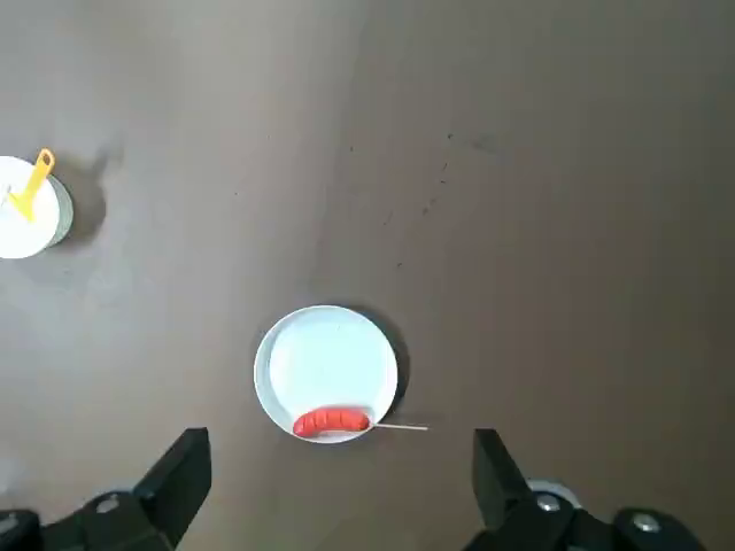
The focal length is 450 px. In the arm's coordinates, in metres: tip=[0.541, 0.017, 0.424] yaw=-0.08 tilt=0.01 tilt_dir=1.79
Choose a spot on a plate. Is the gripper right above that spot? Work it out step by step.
Plate: at (325, 356)
Where the gripper would land: (364, 285)
Offset right in the picture ≈ -0.052 m
Offset up in the picture ≈ -0.092 m
Picture right, in the arm's axes = (cos(yaw), sin(yaw)) = (cos(-0.08), sin(-0.08)) = (0.997, -0.080)
Picture up, in the arm's axes = (-sin(yaw), cos(yaw)) = (0.080, 0.997)
Move = offset right × picture right + offset up × picture up = -0.052 × (0.997, -0.080) + (-0.092) × (0.080, 0.997) = (-0.059, -0.088) m
New position = tip + move = (0.541, 0.017) + (-0.059, -0.088) = (0.482, -0.071) m
Distance to move = √((-0.059)² + (-0.088)²) = 0.106 m
Lined up (within 0.02 m)? 0.106 ≥ 0.02, so no
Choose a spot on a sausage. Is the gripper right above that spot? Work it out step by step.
Sausage: at (319, 419)
Where the gripper would land: (364, 285)
Offset right in the picture ≈ -0.059 m
Offset up in the picture ≈ -0.169 m
Picture right, in the arm's axes = (cos(yaw), sin(yaw)) = (cos(-0.08), sin(-0.08)) = (0.997, -0.080)
Picture up, in the arm's axes = (-sin(yaw), cos(yaw)) = (0.080, 0.997)
Move = offset right × picture right + offset up × picture up = -0.059 × (0.997, -0.080) + (-0.169) × (0.080, 0.997) = (-0.072, -0.164) m
New position = tip + move = (0.541, 0.017) + (-0.072, -0.164) = (0.469, -0.147) m
Distance to move = √((-0.072)² + (-0.164)²) = 0.179 m
Lined up (within 0.02 m)? 0.179 ≥ 0.02, so no
